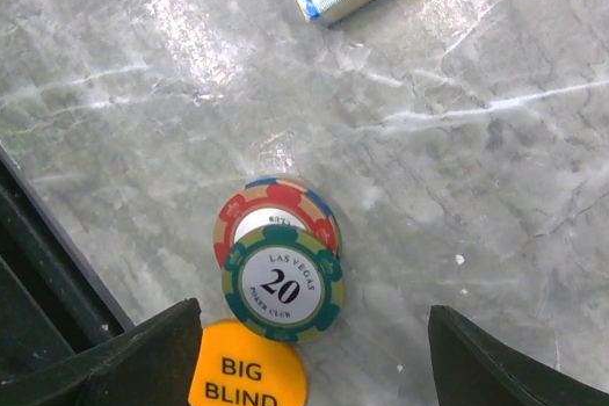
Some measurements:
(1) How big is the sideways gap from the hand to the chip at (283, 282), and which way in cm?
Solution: left 0.9 centimetres
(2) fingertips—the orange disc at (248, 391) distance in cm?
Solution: around 5.5 centimetres
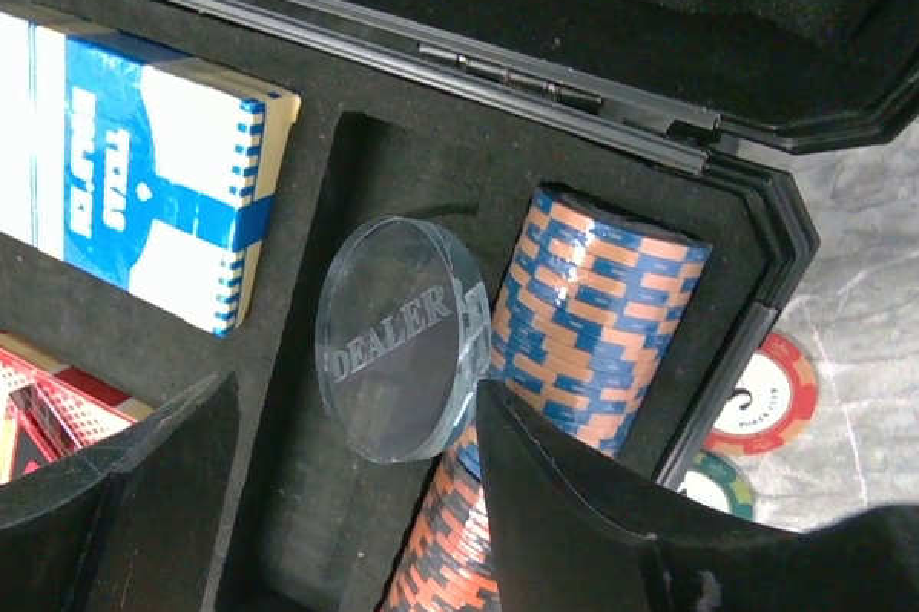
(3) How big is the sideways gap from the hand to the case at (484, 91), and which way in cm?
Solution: right 2.9 centimetres
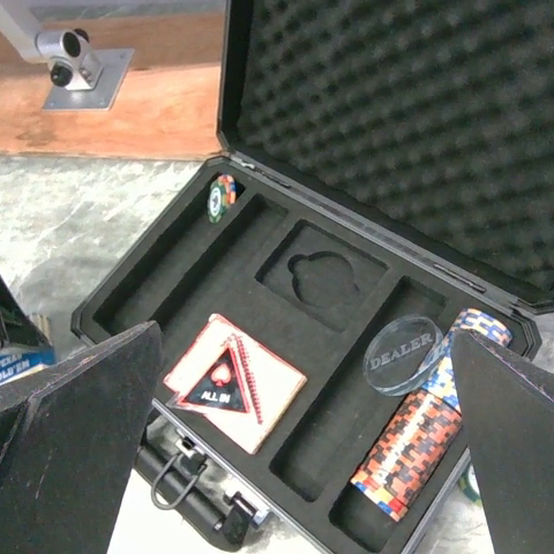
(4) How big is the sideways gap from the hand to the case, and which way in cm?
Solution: right 9.1 centimetres
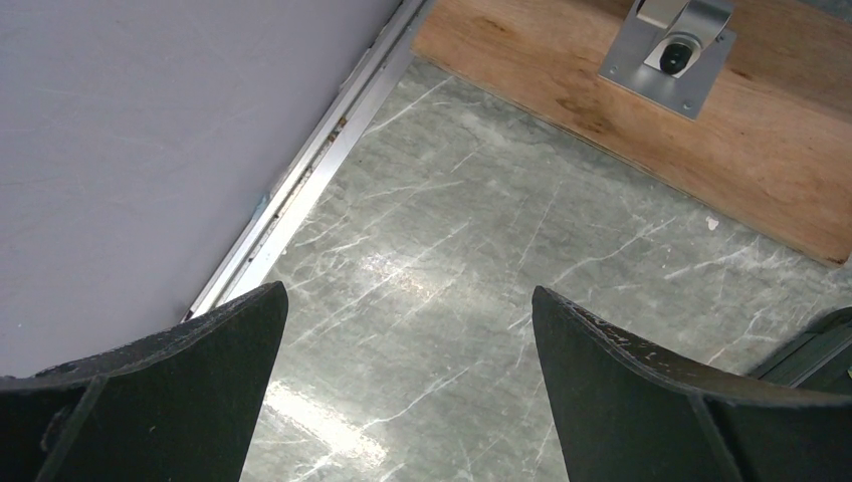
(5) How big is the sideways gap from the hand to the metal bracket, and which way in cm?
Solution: right 21.4 centimetres
